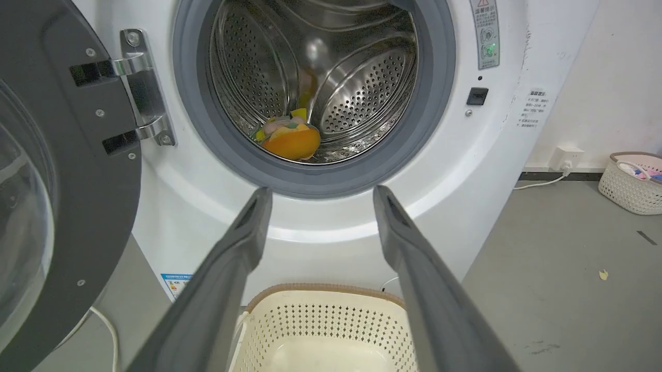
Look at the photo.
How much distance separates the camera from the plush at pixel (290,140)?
It's about 559 millimetres away.
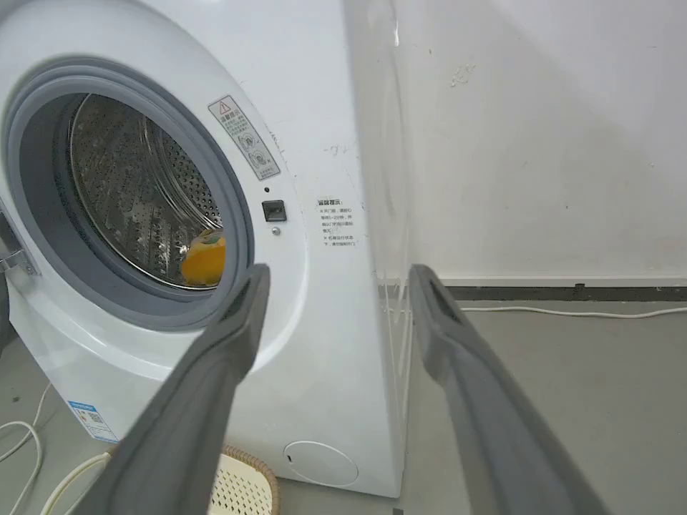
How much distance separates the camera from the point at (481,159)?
It's about 765 millimetres away.
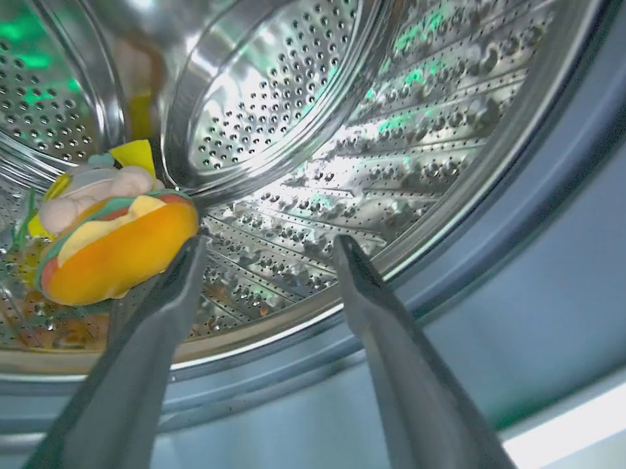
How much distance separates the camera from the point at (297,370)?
It's about 179 millimetres away.
